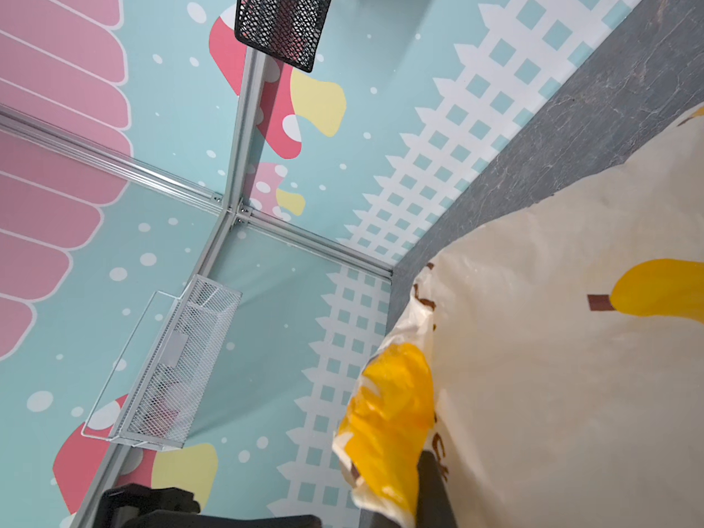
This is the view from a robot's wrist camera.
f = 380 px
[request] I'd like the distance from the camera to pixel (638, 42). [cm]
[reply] 39.0 cm from the camera.
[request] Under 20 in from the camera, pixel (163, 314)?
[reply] no
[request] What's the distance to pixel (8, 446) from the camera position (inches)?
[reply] The camera is 25.9 in from pixel (8, 446).
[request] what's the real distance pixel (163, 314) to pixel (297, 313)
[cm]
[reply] 26.0 cm or so.
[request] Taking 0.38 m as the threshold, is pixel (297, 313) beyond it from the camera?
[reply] yes
